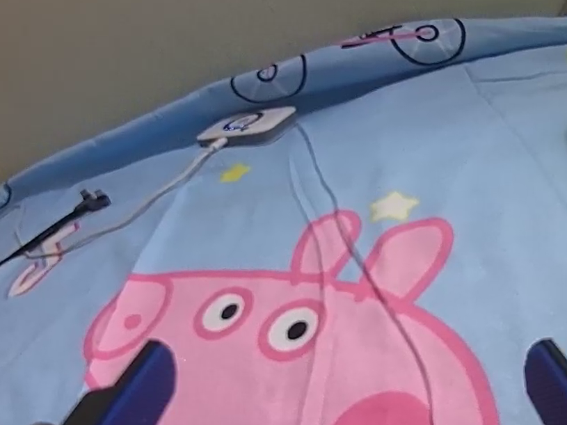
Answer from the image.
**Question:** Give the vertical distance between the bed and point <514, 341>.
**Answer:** Its height is 0.0 in.

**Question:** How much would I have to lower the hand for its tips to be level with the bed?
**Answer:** I'd estimate 1.3 in.

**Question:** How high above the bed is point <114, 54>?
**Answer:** Its height is 4.6 in.

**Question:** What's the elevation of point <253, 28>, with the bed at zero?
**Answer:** It's 3.3 in up.

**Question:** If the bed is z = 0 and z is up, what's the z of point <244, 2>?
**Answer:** Its height is 4.4 in.

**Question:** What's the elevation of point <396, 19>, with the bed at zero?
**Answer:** Its height is 2.1 in.

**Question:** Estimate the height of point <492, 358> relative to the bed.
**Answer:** It's 0.0 in up.

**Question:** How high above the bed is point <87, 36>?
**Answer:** It's 5.9 in up.

